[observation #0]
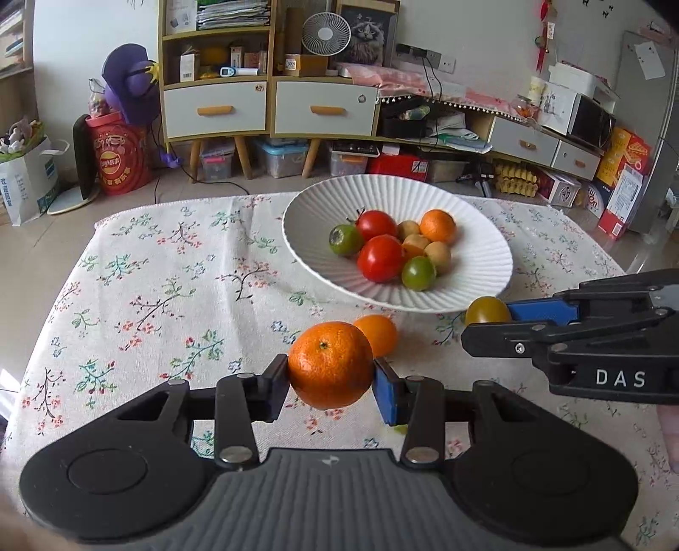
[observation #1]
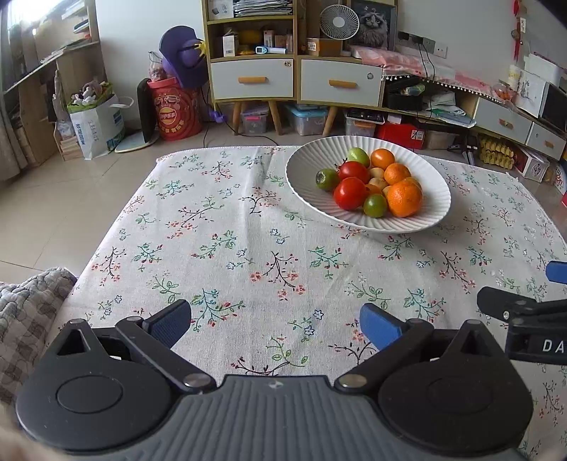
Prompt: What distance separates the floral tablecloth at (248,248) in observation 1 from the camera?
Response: about 28 centimeters

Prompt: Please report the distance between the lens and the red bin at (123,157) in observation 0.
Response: about 96 centimeters

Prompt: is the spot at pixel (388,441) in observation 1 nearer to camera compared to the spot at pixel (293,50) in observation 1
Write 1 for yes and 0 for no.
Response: 1

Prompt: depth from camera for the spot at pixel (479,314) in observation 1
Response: about 21 centimeters

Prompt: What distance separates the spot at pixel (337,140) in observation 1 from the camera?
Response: about 37 centimeters

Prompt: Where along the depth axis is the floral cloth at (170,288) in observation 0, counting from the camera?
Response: about 25 centimeters

